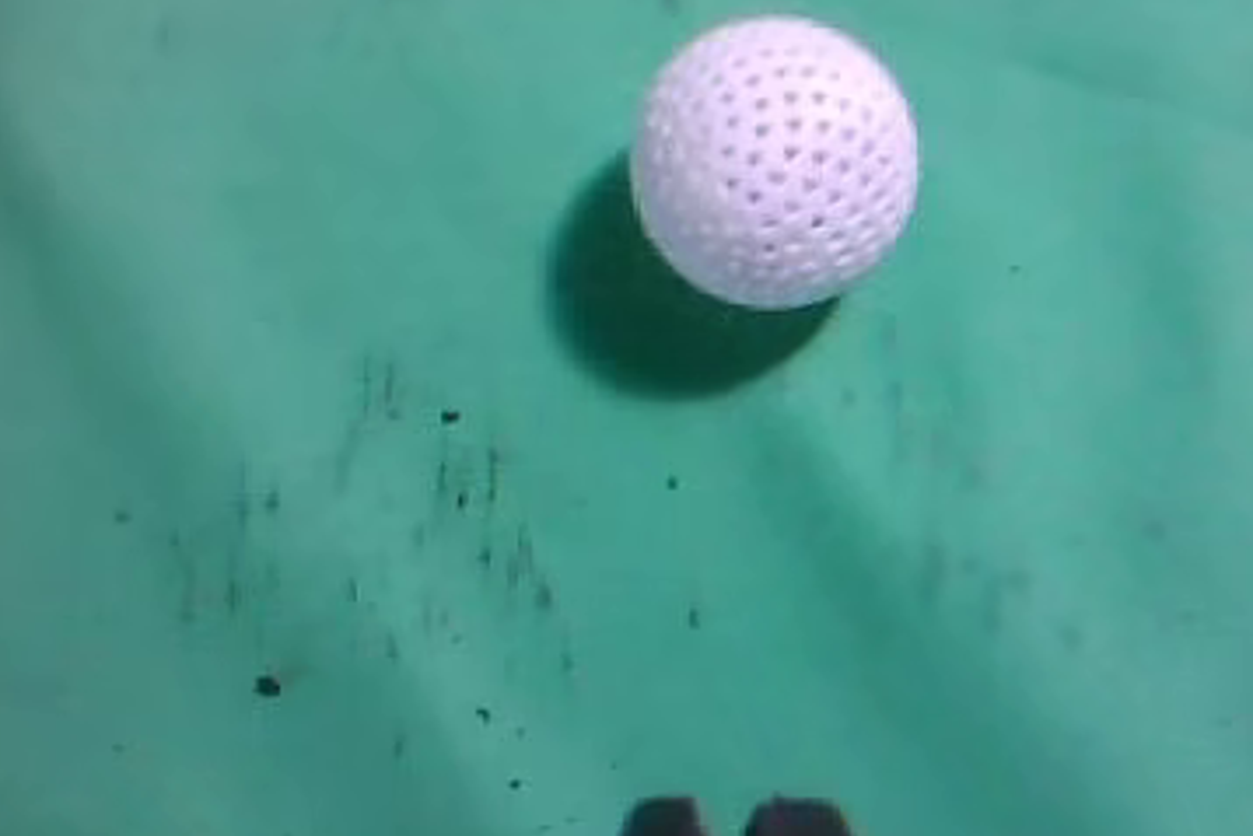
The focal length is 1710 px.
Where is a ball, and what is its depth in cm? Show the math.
Location: (771, 159)
Edge pixels: (775, 19), (775, 309)
Size in pixels = 309 - 19 = 290 px
True size ~ 4.1 cm
Depth = focal length * true size / size in pixels = 1710 * 4.1 / 290 = 24.2 cm
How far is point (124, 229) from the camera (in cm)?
27.4
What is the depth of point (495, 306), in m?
0.271
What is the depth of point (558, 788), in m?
0.254
